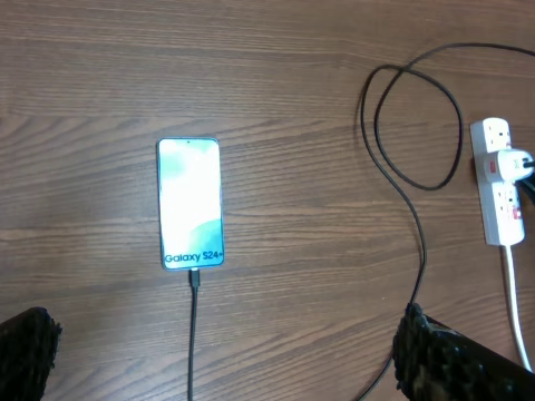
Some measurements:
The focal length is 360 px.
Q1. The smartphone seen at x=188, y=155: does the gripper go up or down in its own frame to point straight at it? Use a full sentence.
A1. In the end effector's frame, pointing straight at the smartphone seen at x=188, y=155 requires the gripper to move down.

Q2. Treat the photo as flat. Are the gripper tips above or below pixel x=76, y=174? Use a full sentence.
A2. In the photo, the gripper tips are below pixel x=76, y=174.

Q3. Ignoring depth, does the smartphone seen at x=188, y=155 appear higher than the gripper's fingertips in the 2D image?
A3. Yes.

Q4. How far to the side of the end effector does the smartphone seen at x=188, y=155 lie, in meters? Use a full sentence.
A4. The lateral offset of the smartphone seen at x=188, y=155 from the gripper fingertips is 0.051 meters to the left.

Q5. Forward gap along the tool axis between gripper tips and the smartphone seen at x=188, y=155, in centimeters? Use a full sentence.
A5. The approach depth from the fingertips to the smartphone seen at x=188, y=155 is about 35.5 centimeters.

